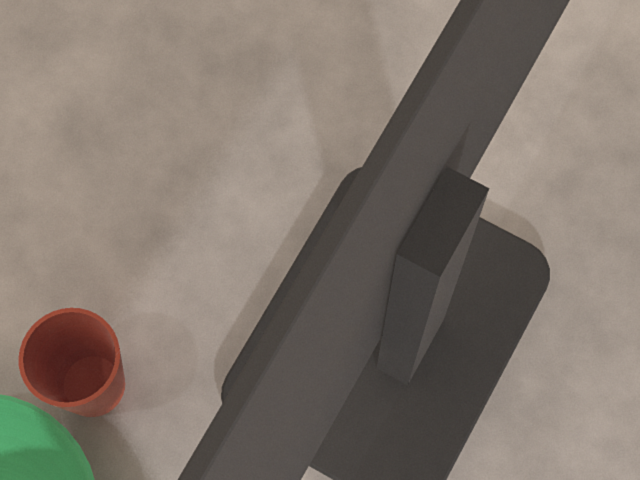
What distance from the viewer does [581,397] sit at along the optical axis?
3.012ft

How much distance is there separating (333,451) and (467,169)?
0.732 feet

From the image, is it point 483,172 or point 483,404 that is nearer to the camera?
point 483,404

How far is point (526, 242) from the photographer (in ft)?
3.10

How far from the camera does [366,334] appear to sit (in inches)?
29.02

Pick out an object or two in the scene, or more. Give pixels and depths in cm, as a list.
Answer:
- cup [73,362]: 92.0 cm

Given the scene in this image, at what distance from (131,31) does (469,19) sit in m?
0.55

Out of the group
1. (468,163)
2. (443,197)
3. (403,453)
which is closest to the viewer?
(443,197)

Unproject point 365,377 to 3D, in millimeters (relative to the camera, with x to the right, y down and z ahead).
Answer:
(32, 97, 913)

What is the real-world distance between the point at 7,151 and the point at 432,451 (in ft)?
1.28

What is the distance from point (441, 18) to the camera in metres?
1.01

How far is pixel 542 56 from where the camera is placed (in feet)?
3.28

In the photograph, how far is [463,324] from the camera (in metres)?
0.92

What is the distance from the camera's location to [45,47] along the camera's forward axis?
3.296ft

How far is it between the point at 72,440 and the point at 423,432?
24.0cm

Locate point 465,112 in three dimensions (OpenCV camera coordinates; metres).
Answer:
(0.072, -0.064, 0.643)

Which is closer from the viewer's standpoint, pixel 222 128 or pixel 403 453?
pixel 403 453

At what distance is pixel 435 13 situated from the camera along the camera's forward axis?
1013 mm
